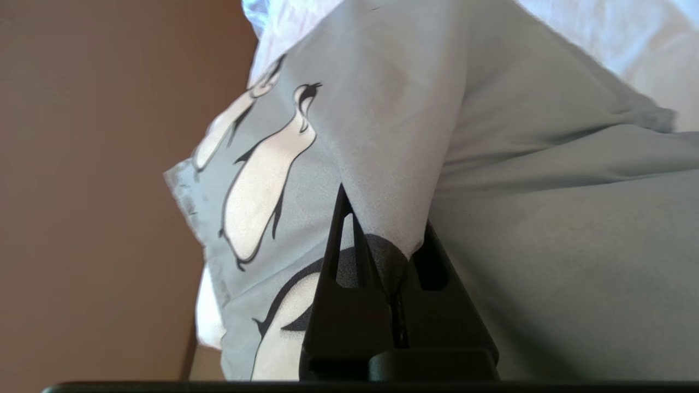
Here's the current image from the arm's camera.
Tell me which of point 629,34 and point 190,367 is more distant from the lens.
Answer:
point 190,367
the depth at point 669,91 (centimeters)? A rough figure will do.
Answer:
42
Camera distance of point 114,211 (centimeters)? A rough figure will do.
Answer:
132
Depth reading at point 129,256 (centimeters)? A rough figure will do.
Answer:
136
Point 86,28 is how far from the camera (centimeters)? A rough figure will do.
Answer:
131
